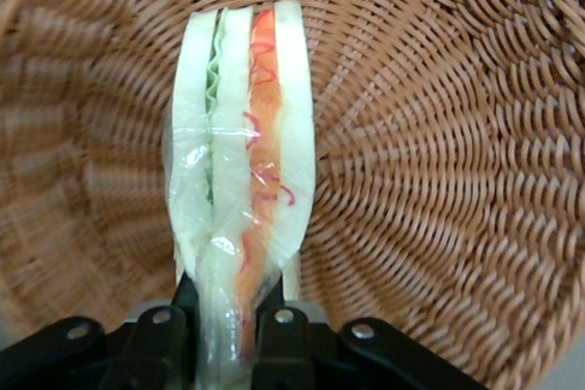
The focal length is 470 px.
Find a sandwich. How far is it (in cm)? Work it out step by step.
Pixel: (240, 185)
Endpoints: (169, 207), (311, 207)
Apparent size = 311 - 169 = 142 px
Physical size ≈ 4.6 cm
Depth = focal length · physical size / apparent size = 470 · 4.6 / 142 = 15.2 cm
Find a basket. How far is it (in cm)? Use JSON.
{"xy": [461, 139], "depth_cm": 23.2}
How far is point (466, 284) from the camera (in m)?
0.241
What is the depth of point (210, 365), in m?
0.127
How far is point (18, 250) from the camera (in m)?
0.220
